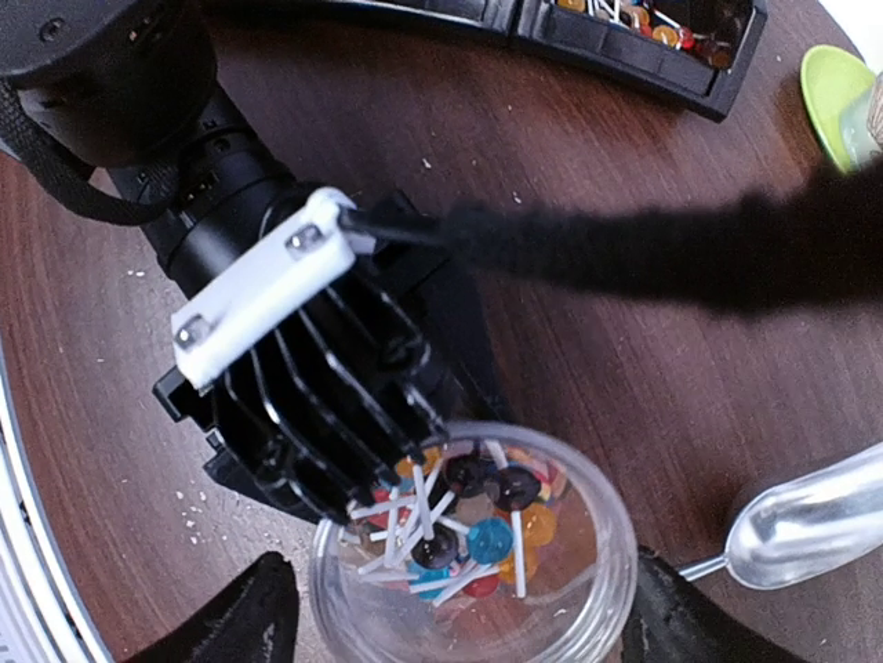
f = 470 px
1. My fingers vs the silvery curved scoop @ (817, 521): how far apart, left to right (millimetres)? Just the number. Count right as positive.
177
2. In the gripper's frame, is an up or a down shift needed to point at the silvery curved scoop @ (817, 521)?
down
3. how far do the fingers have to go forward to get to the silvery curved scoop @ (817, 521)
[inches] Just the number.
2.0
